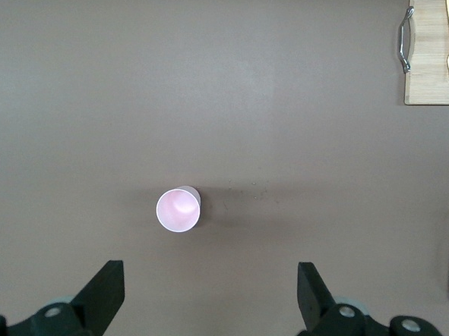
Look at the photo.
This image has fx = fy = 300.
tool tip to the cup along axis:
0.415 m
the cup left-right relation to gripper:
left
